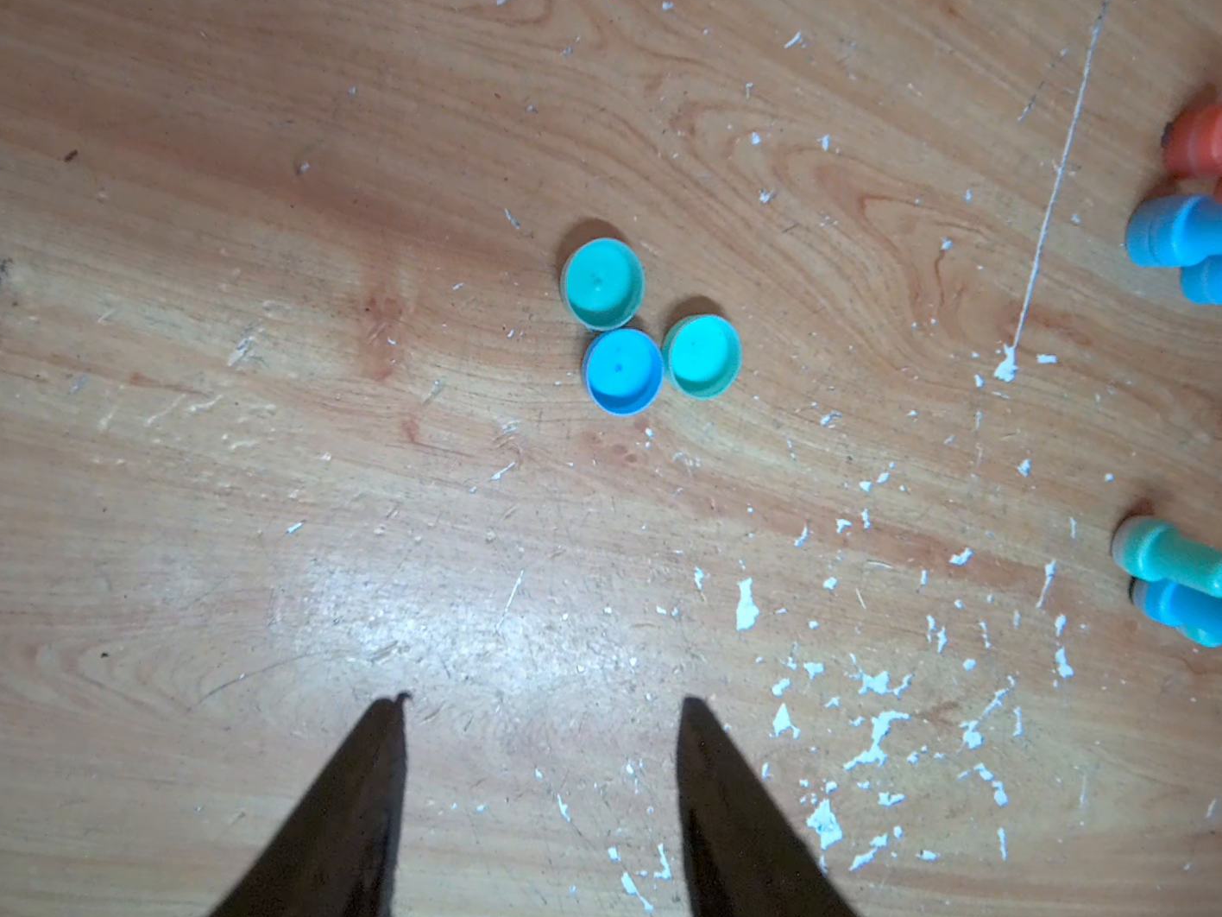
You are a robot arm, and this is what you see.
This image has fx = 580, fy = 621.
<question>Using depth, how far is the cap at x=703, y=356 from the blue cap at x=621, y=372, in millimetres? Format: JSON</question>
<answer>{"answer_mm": 30}</answer>
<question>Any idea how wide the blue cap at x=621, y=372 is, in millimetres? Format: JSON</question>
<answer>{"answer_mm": 28}</answer>
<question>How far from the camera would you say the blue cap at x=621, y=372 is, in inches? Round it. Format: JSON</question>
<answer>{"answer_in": 8}</answer>
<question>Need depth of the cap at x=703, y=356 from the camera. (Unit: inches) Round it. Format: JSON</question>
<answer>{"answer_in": 8}</answer>
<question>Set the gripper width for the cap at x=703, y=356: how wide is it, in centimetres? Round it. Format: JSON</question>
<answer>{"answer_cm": 3}</answer>
